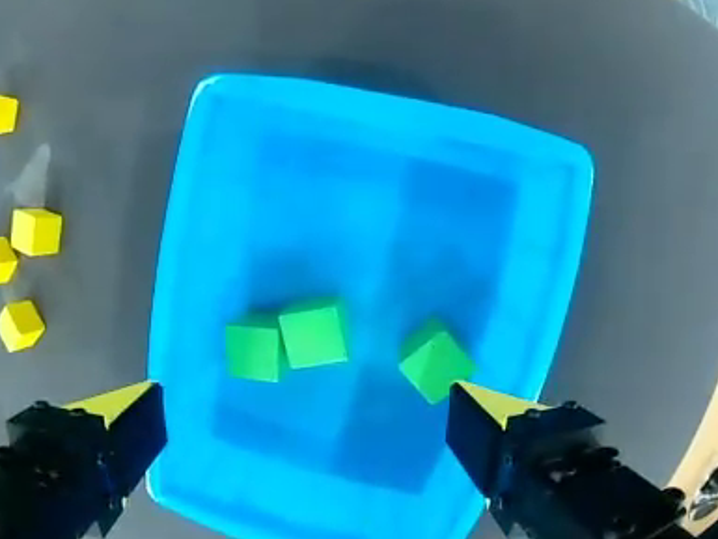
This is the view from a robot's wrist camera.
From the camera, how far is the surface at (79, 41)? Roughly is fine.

220mm

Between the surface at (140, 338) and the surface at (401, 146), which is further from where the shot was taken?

the surface at (140, 338)

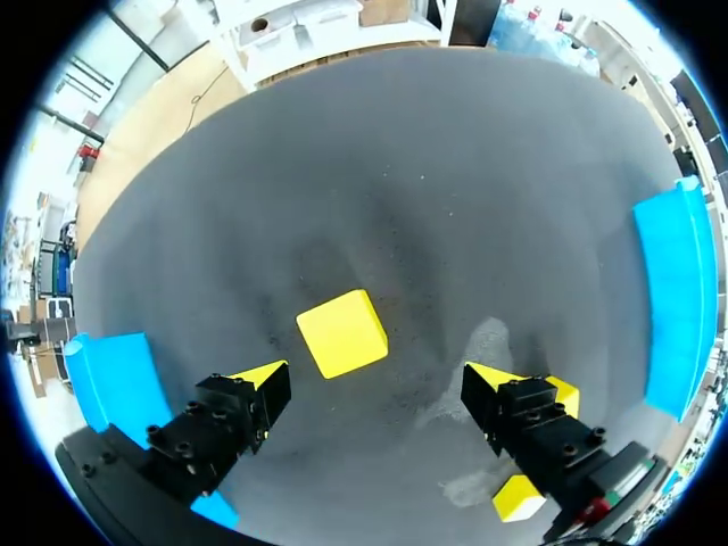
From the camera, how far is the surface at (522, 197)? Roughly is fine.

123mm

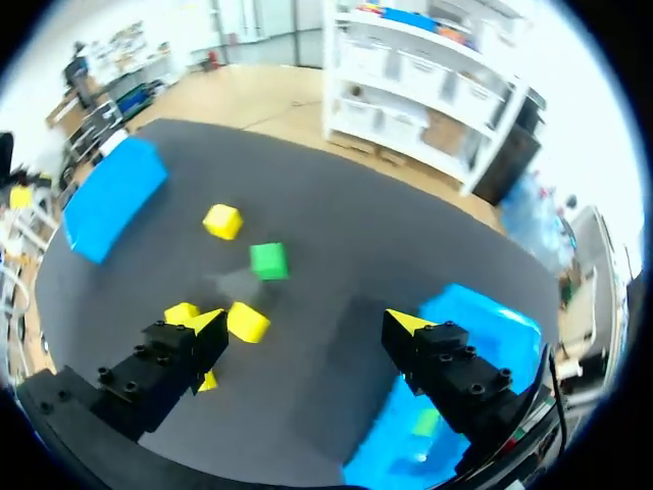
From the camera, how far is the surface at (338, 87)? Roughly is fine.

1176mm

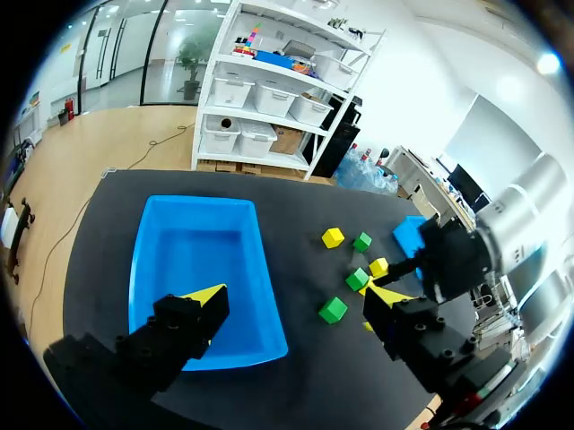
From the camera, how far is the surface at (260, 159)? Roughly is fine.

1571mm

